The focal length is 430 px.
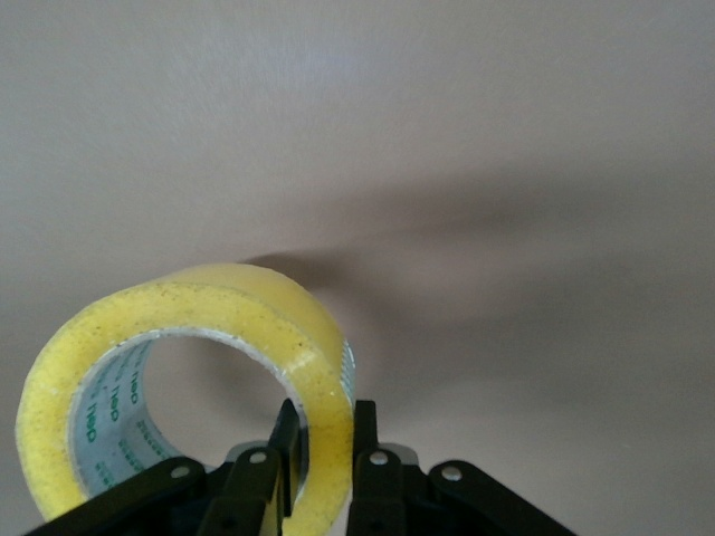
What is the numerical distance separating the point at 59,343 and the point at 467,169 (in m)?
0.177

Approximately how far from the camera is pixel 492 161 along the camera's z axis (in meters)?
0.207

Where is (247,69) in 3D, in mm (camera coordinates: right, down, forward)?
(-53, -94, 202)

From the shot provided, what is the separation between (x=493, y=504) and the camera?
9.8 cm

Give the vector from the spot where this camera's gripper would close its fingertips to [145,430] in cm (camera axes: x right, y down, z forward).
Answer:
(-7.4, 0.4, 0.6)

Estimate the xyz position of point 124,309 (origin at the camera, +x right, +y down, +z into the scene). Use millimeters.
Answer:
(-67, 11, 122)

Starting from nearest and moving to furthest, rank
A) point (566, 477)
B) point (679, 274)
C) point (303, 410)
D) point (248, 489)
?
point (248, 489)
point (303, 410)
point (679, 274)
point (566, 477)

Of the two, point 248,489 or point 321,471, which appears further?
point 321,471

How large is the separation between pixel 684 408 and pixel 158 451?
26.9 centimetres

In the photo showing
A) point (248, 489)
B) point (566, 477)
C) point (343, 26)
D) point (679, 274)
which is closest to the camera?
point (248, 489)

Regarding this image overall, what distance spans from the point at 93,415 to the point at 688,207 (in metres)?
0.267

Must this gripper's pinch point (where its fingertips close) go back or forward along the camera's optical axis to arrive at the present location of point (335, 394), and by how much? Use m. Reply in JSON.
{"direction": "back", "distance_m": 0.032}

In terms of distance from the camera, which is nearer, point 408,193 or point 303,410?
point 303,410

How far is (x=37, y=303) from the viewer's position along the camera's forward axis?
0.243 m

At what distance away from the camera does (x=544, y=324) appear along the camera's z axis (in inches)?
9.00

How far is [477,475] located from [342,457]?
44 mm

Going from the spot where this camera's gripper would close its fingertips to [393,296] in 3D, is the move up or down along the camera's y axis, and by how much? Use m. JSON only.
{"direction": "up", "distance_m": 0.046}

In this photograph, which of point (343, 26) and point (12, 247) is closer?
point (343, 26)

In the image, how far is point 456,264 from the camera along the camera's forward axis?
222 millimetres

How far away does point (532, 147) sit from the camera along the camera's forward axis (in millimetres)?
205

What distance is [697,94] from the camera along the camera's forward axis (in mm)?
194

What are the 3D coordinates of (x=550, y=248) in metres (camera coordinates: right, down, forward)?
(0.096, -0.011, 0.217)

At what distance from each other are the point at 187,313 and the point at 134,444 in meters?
0.073

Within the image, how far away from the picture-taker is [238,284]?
13.4 centimetres

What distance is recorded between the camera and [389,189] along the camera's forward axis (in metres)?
0.214

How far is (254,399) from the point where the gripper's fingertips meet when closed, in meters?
0.099
